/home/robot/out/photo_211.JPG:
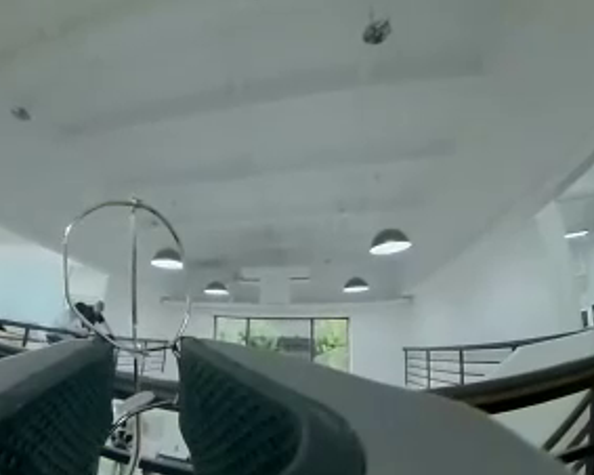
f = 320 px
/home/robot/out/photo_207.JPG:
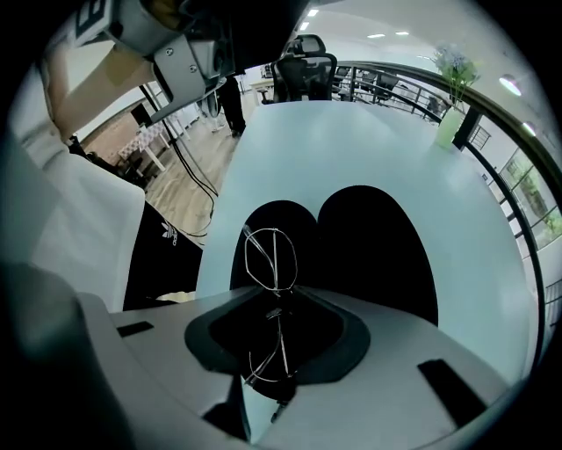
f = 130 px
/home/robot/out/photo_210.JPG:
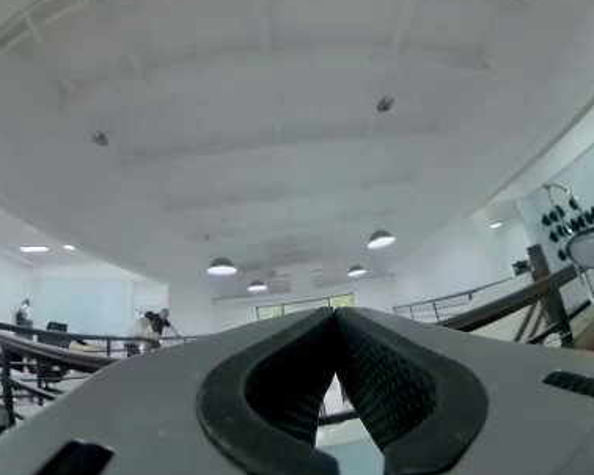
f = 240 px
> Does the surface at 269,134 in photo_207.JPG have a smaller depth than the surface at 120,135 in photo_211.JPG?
Yes
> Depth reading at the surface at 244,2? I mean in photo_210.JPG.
1.47 m
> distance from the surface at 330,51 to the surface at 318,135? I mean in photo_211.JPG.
1.21 m
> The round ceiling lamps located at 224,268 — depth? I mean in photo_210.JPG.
4.17 m
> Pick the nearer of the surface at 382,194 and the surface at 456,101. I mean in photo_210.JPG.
The surface at 456,101
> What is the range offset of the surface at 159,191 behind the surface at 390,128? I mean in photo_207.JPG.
1.17 m
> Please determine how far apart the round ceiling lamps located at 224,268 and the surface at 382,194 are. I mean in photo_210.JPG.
3.41 m
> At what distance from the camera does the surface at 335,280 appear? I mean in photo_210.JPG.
7.35 m
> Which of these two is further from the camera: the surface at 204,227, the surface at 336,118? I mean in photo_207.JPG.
The surface at 204,227
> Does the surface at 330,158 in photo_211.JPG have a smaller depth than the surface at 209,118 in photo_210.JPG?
No
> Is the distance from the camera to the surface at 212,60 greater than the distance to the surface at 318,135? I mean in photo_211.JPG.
No
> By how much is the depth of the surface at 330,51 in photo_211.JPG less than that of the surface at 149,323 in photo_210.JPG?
1.74 m
